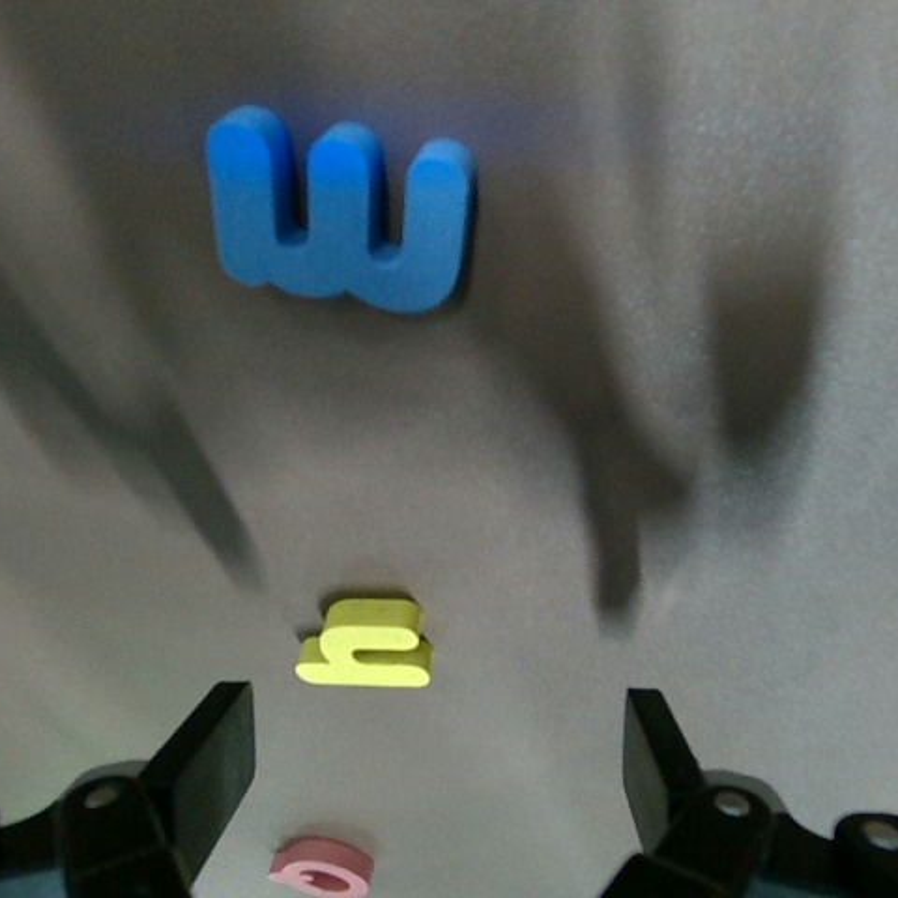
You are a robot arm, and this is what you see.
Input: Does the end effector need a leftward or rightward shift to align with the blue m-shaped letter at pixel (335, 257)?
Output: left
